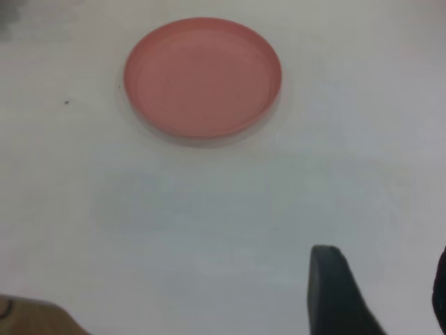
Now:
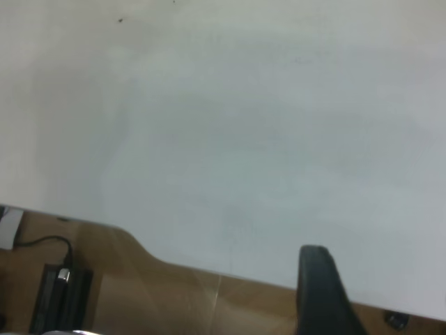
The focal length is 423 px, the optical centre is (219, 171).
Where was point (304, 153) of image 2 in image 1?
[242, 220]
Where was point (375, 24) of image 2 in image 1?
[299, 108]
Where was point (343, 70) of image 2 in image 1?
[273, 147]
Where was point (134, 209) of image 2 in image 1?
[70, 280]
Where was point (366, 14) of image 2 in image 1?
[291, 100]
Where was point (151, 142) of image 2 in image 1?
[92, 212]
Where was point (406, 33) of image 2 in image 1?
[326, 116]
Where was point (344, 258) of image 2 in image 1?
[283, 322]
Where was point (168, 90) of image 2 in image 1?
[112, 163]
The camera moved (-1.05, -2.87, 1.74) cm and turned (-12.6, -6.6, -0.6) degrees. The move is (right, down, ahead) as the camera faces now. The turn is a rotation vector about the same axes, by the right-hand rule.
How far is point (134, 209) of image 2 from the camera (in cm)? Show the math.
In image 1: (70, 280)
Lens distortion: small
Corrected for the turn = (70, 280) rotated by (12.6, 6.6, 0.6) degrees = (126, 181)
Parallax in y = 181 − 209 = -28 px
Pixels from centre = 181 − 171 = 10 px
Depth = (focal length × move down − pixels from centre × move ahead) ÷ parallax = (423 × (-2.87) − 10 × 1.74) ÷ (-28) = (-1214.01 − 17.4) ÷ (-28) = -1231.41 ÷ (-28) = 44.0 cm
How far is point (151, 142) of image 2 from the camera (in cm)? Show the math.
In image 1: (92, 212)
Lens distortion: small
Corrected for the turn = (92, 212) rotated by (12.6, 6.6, 0.6) degrees = (143, 118)
Parallax in y = 118 − 142 = -24 px
Pixels from centre = 118 − 171 = -53 px
Depth = (focal length × move down − pixels from centre × move ahead) ÷ parallax = (423 × (-2.87) − (-53) × 1.74) ÷ (-24) = (-1214.01 − (-92.22)) ÷ (-24) = -1121.79 ÷ (-24) = 46.7 cm
